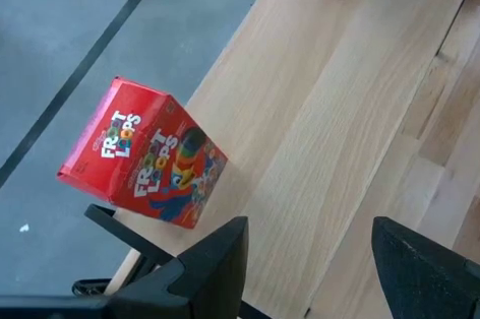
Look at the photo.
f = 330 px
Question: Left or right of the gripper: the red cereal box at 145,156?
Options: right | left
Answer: left

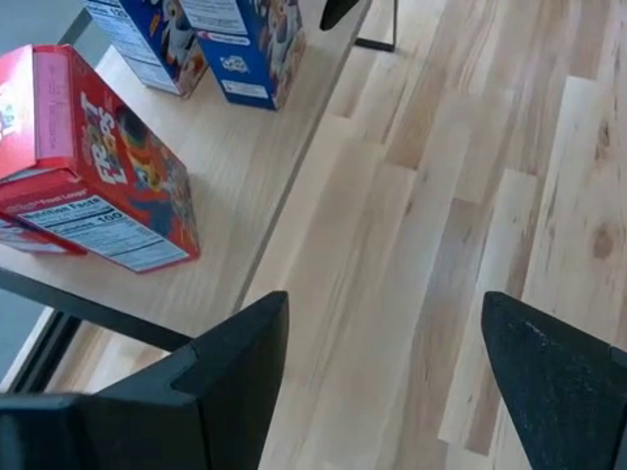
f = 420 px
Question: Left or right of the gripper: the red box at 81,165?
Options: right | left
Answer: left

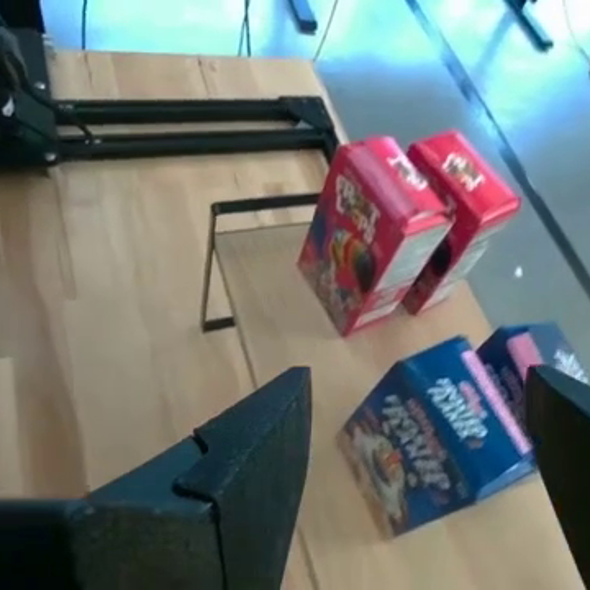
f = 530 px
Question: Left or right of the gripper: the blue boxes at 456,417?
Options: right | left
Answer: right

